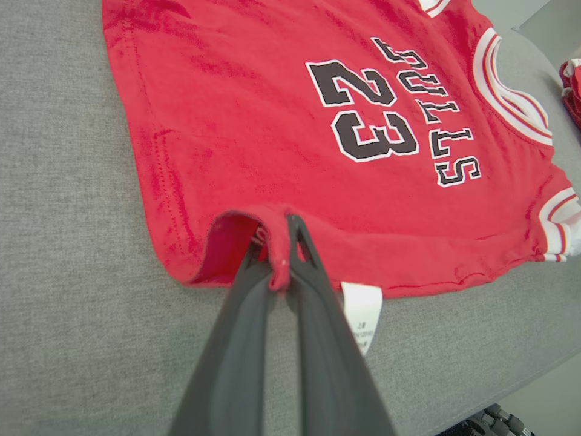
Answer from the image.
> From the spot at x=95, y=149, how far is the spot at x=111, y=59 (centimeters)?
Just about 6.2 cm.
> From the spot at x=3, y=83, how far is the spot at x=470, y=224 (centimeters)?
Just about 34.0 cm.
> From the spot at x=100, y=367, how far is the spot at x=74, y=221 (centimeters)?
Just about 7.2 cm.
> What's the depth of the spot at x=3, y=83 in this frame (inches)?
Roughly 5.6 in from the viewpoint.
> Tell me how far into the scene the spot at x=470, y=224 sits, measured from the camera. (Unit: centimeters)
It's about 25.6 cm away.
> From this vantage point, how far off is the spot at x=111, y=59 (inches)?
Looks like 6.6 in.
